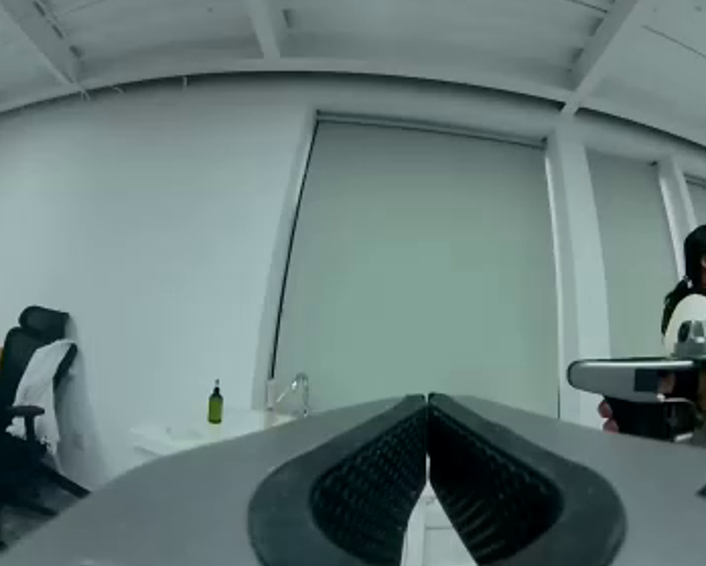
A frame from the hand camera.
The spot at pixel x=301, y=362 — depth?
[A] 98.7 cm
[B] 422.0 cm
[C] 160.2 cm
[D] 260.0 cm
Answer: C
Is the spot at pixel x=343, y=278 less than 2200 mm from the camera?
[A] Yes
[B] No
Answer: A
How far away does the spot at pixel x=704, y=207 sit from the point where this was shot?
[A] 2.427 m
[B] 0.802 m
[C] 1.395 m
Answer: C
